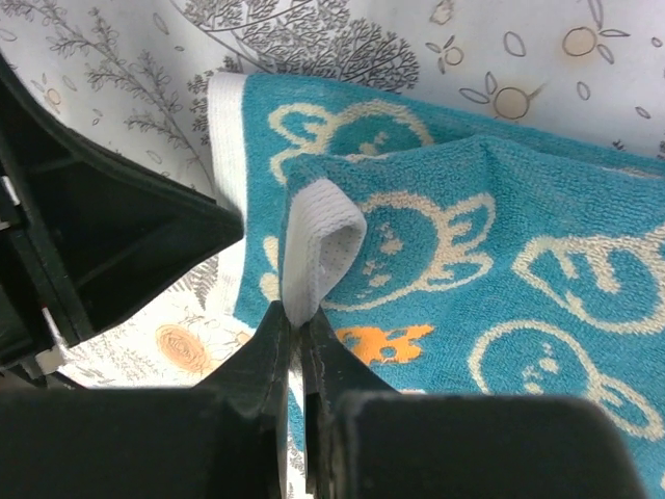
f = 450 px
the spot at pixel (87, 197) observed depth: 14 centimetres
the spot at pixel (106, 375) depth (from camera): 33 centimetres
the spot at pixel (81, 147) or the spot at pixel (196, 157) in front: the spot at pixel (81, 147)
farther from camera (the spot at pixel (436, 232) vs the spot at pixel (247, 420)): the spot at pixel (436, 232)
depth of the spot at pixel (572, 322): 16 centimetres
